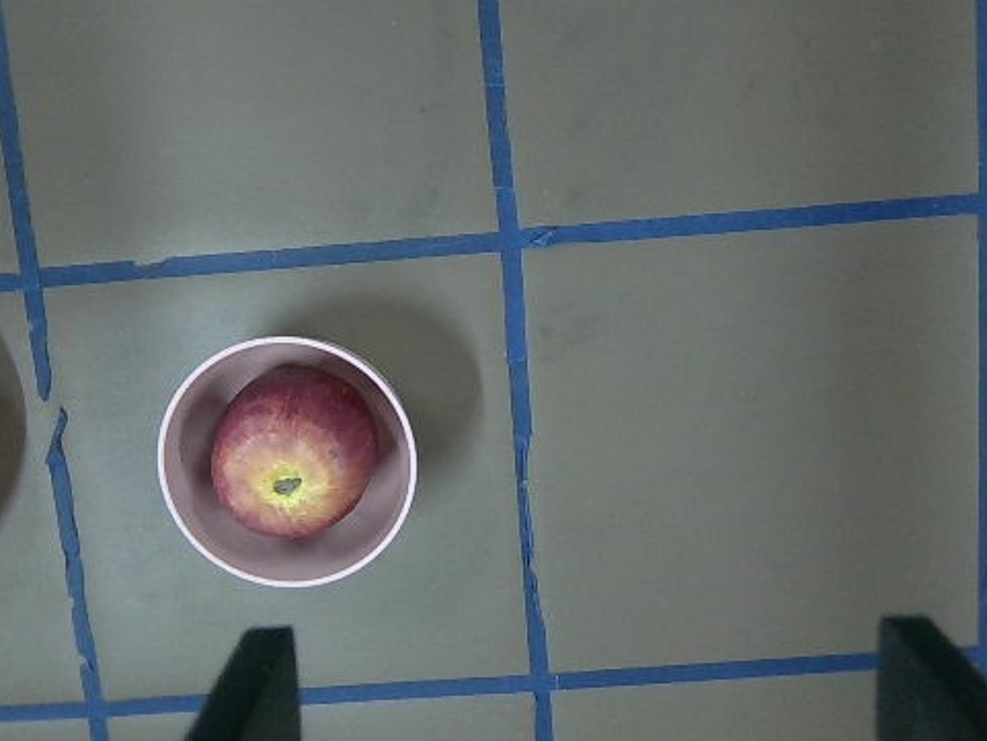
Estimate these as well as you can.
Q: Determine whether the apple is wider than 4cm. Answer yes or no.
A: yes
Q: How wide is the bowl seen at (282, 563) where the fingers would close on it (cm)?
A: approx. 12.0cm
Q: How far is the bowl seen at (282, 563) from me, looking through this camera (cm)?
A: approx. 46.1cm
